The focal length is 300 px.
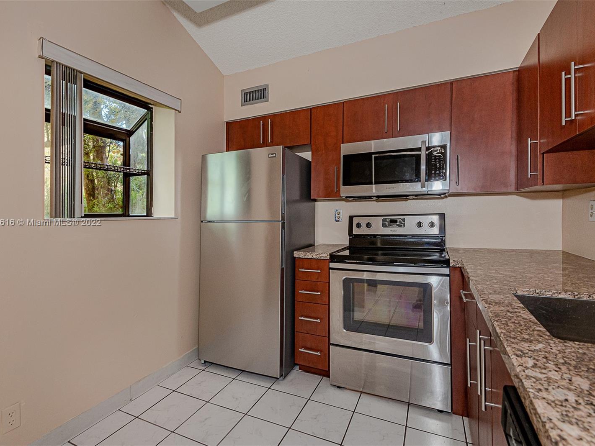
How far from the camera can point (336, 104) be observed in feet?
8.12

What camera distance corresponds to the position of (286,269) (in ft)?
7.41

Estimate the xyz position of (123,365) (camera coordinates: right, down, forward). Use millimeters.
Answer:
(-1154, 948, 2015)

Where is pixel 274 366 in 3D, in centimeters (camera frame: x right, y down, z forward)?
(-17, 106, 222)

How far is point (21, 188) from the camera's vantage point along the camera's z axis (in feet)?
4.99

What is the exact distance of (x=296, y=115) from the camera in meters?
2.63

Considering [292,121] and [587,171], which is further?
[292,121]

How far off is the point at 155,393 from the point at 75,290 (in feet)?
3.04

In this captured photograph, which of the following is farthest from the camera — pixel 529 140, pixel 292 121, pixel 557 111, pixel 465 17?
pixel 292 121

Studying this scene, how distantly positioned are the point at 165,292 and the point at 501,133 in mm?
2645

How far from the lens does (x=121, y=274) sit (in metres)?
2.01

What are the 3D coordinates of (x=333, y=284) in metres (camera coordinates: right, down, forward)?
(0.26, 0.44, 2.11)

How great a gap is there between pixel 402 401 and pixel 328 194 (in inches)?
60.9

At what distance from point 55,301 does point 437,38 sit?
2.98 metres

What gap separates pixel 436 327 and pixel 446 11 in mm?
2148

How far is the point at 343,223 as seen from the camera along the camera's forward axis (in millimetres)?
2736

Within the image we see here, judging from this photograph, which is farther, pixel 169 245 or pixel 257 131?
pixel 257 131

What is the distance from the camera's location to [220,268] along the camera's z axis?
96.2 inches

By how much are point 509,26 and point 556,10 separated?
2.47 feet

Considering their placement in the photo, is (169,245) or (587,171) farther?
(169,245)

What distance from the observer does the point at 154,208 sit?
7.96 feet

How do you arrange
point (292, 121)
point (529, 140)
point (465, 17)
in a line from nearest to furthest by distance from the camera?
point (529, 140), point (465, 17), point (292, 121)

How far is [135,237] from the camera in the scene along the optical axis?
2099 millimetres
